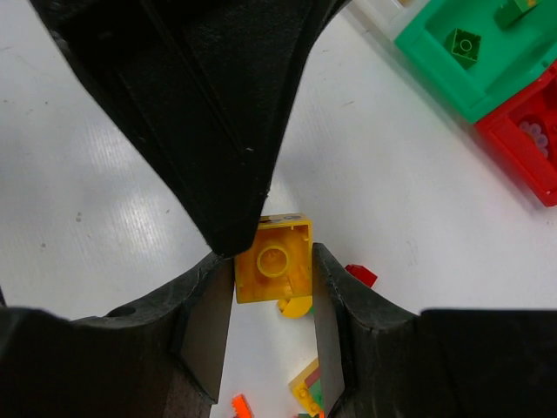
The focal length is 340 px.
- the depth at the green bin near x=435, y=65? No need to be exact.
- 35 cm
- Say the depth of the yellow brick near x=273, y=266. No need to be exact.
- 14 cm
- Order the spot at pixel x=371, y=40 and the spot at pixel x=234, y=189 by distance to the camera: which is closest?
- The spot at pixel x=234, y=189
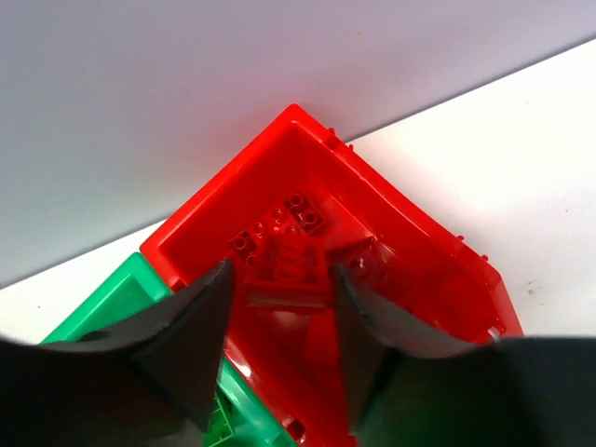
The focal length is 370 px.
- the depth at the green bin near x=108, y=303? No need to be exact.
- 20 cm
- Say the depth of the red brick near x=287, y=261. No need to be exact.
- 15 cm
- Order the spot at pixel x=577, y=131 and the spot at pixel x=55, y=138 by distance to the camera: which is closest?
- The spot at pixel x=55, y=138
